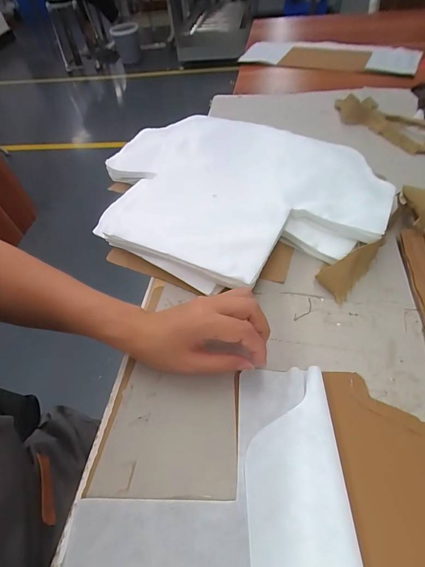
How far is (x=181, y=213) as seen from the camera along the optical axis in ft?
1.362

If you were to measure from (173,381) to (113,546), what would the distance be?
0.133m

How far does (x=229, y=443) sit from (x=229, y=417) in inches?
0.86

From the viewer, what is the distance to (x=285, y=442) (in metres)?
0.275

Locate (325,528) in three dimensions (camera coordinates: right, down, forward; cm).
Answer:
(8.5, 18.4, 23.7)

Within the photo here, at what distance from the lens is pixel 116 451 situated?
287 millimetres

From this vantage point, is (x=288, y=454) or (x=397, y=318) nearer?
(x=288, y=454)

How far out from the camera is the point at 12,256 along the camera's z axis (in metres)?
0.319

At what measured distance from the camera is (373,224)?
0.371 m

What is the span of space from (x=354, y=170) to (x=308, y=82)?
414mm

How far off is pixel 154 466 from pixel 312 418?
146 millimetres

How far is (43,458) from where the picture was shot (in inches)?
13.56

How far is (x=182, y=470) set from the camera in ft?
0.903

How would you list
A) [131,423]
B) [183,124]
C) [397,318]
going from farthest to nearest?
[183,124]
[397,318]
[131,423]

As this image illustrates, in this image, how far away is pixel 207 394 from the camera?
12.23 inches

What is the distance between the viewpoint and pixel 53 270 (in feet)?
1.087

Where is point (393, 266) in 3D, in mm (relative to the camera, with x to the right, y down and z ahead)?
(220, -21, 384)

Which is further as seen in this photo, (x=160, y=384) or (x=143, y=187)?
(x=143, y=187)

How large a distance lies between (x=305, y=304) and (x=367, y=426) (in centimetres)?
13.6

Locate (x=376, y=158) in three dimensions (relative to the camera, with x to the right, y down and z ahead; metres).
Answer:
(0.272, -0.208, 0.527)

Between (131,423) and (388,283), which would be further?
(388,283)

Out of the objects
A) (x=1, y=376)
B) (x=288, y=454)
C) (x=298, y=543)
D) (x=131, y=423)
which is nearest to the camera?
(x=298, y=543)

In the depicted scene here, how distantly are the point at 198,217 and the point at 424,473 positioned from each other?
1.120 feet
